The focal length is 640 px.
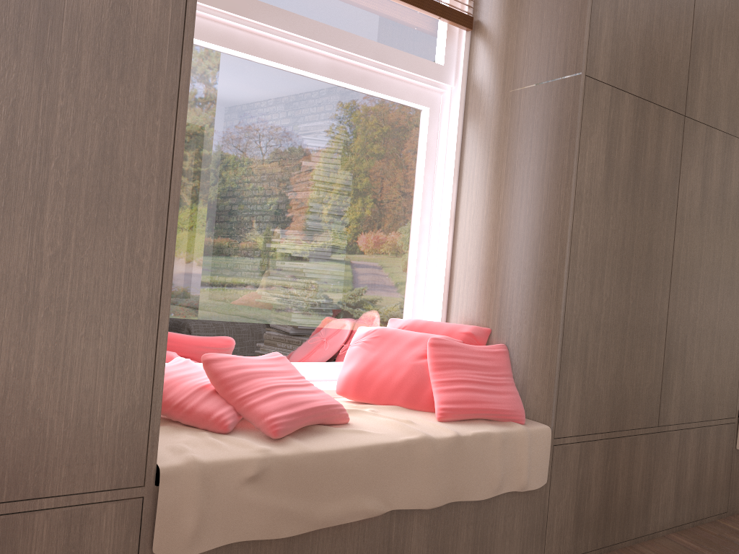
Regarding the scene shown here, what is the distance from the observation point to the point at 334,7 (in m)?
2.45

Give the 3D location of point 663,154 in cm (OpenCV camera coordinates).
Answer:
(121, -50, 262)

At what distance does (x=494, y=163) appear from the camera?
261cm

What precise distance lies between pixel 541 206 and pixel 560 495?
107cm

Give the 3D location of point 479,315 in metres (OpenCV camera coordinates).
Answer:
(0.45, 0.16, 2.62)

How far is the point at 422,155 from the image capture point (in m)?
2.82

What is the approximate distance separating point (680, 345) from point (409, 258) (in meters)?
1.23

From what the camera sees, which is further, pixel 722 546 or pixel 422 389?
pixel 722 546

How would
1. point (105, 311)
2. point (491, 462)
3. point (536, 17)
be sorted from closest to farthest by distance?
point (105, 311) < point (491, 462) < point (536, 17)

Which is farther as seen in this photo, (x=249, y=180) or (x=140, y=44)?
(x=249, y=180)

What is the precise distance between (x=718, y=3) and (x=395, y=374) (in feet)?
7.13

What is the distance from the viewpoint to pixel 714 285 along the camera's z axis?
2.91m

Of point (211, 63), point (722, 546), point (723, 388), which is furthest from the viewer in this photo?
point (723, 388)

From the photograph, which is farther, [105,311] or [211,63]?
[211,63]

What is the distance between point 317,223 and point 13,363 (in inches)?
54.6

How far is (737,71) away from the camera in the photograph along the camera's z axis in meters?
2.94

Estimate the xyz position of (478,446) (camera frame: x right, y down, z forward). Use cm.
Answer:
(35, 55, 207)

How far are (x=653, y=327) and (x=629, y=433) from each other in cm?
45

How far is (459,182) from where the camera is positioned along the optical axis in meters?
2.78

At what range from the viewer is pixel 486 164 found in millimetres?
2654

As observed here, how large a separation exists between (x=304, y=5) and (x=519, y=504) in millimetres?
1960

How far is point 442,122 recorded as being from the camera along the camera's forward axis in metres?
2.82

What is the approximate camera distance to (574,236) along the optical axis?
91.3 inches
